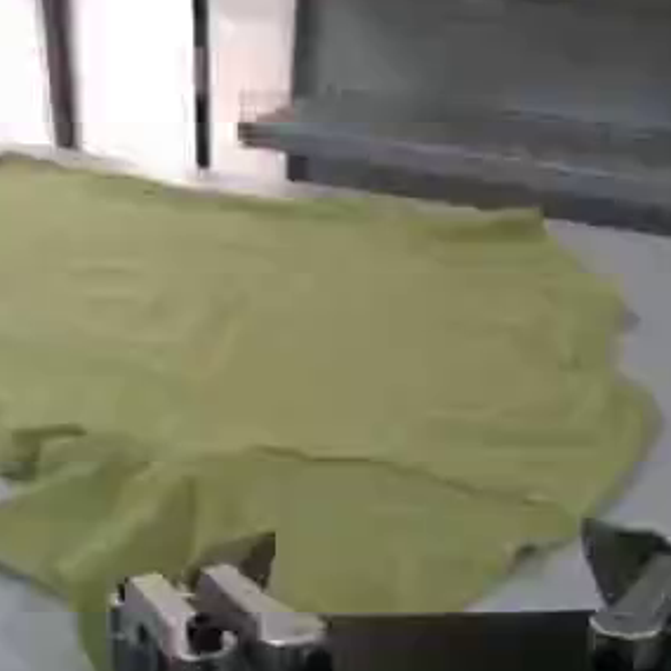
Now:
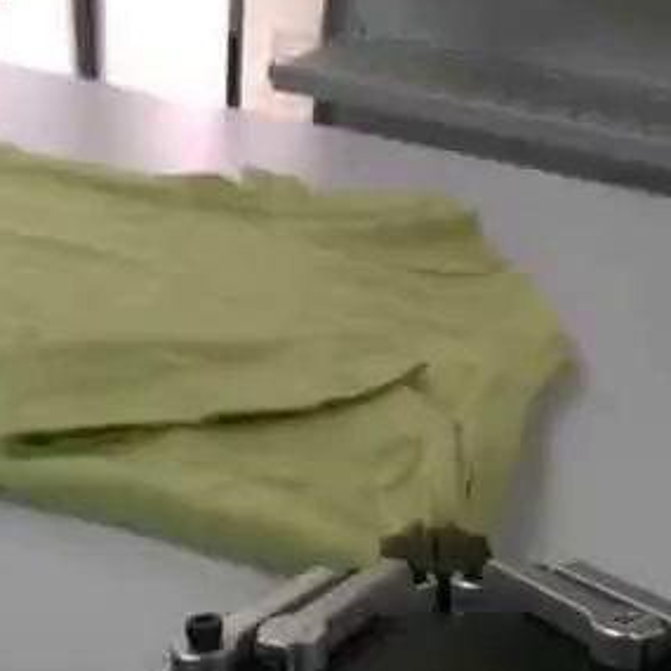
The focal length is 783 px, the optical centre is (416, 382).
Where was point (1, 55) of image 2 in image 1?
out of view
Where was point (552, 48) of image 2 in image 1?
[516, 94]
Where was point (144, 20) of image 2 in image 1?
[119, 86]
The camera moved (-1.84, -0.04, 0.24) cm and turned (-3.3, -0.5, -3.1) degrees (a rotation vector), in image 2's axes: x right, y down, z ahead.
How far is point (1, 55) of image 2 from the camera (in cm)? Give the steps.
Match in image 1: out of view, so can't triangulate
Depth by eye: about 199.3 cm
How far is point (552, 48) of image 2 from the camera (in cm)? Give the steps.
Match in image 1: (516, 94)
Lens distortion: small
Without the rotation = (516, 94) rotated by (3.3, 0.5, 3.1) degrees = (542, 47)
Shift in x = 542 - 552 = -10 px
Pixels from centre = 542 - 416 = 126 px
Depth = (focal length * move right - pixels from centre * move ahead) / shift = (783 * (-1.84) - 126 * 0.24) / (-10) = (-1440.72 - 30.24) / (-10) = -1470.96 / (-10) = 147.1 cm
